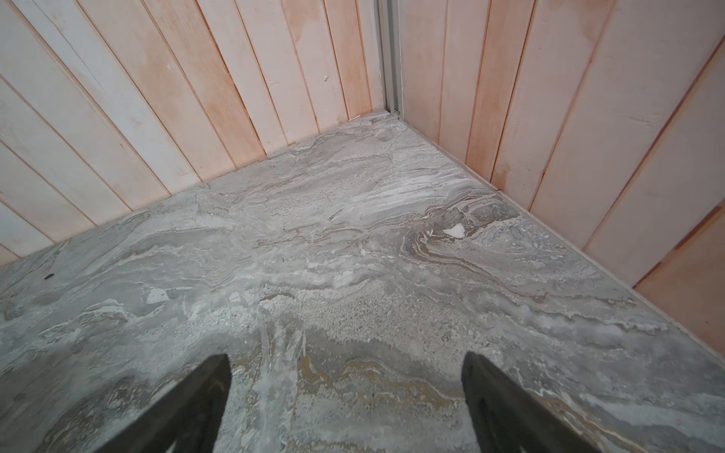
* **point x=280, y=319 distance to camera:** 25.3 centimeters
* **point x=532, y=48 distance to camera:** 25.4 centimeters
* **point x=95, y=318 distance to camera:** 31.1 centimeters
* **point x=349, y=281 distance to camera:** 26.5 centimeters
